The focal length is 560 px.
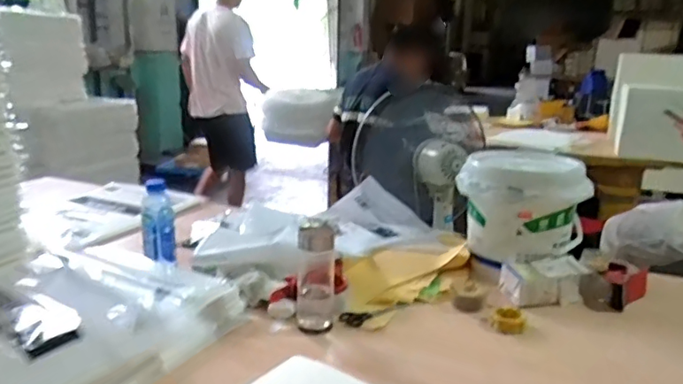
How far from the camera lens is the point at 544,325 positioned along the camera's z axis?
3.316ft

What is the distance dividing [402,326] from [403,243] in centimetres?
38.3

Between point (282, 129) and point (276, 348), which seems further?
point (282, 129)

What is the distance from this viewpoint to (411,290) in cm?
112.4

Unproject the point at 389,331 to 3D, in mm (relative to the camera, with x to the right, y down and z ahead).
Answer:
(85, 246, 983)

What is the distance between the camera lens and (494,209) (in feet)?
3.811

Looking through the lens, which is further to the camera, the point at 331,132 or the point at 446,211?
the point at 331,132

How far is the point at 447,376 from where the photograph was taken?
2.871ft

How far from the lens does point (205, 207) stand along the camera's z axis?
1632mm

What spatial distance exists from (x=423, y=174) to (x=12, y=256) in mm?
1001

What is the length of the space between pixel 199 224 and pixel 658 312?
0.995 meters

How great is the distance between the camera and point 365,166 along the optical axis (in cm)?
184.2

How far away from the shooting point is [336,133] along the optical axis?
103.57 inches

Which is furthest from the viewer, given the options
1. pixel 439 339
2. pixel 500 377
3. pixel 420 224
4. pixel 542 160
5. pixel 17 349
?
pixel 420 224

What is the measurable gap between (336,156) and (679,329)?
183.6 centimetres

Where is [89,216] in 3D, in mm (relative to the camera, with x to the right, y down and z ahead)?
(-699, 68, 1545)

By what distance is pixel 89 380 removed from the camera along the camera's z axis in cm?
70.7

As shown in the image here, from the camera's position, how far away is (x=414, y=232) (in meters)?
1.401

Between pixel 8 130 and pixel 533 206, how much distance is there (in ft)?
3.499

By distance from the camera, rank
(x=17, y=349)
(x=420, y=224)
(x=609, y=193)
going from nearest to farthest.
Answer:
(x=17, y=349) < (x=420, y=224) < (x=609, y=193)

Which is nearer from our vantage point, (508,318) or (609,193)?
(508,318)

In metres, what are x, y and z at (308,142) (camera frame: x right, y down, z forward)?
(-0.171, -0.257, 2.863)

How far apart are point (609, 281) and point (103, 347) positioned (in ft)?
3.026
